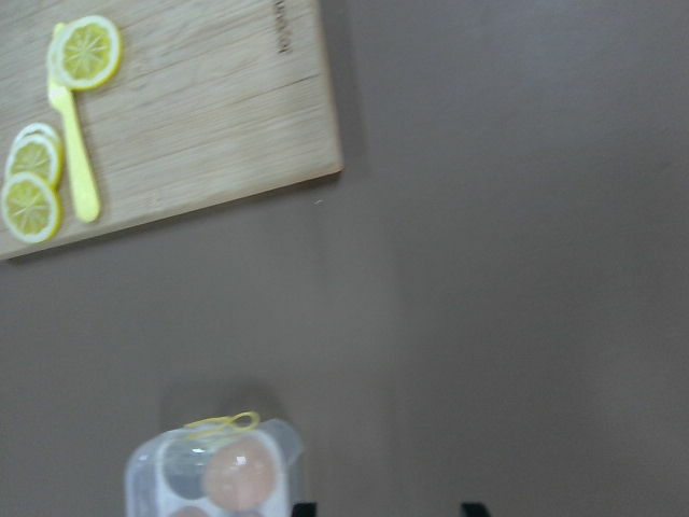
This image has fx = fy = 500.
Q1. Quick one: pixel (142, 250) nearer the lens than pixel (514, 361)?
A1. No

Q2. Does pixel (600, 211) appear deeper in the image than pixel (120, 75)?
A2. No

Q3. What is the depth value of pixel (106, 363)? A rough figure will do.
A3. 0.41 meters

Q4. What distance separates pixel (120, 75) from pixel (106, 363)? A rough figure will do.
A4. 0.23 meters

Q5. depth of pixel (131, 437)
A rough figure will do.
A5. 0.39 meters

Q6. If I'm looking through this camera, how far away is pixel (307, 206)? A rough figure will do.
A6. 0.35 meters

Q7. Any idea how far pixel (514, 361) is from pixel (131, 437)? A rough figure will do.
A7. 0.30 meters

